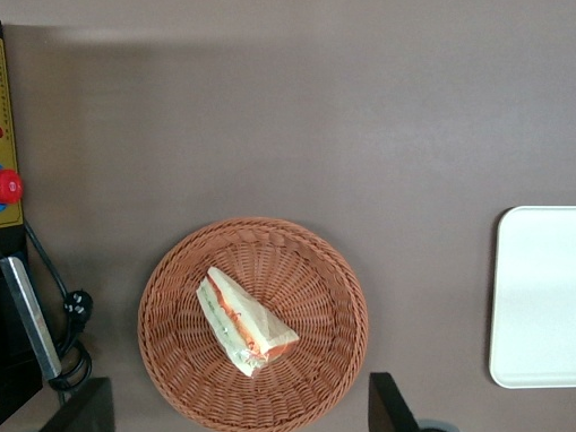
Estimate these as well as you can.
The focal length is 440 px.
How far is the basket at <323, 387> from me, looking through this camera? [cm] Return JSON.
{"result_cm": 58.1}

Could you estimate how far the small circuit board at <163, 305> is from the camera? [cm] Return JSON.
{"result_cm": null}

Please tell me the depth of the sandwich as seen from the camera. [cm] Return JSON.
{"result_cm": 50.9}

